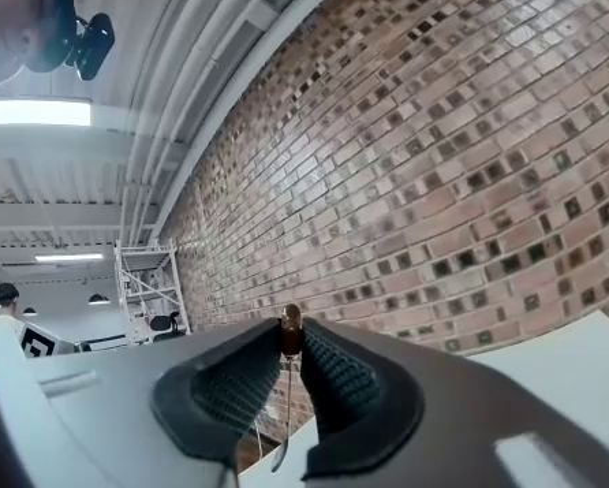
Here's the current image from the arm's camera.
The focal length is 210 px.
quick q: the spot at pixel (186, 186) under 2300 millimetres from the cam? yep
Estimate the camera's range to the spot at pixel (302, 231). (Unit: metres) 0.884 metres
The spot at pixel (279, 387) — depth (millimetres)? 1078 millimetres
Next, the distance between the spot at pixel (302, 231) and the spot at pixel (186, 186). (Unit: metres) 1.563 metres
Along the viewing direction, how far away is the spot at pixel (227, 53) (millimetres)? 1123 millimetres
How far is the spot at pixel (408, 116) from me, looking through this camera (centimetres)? 55.1 centimetres
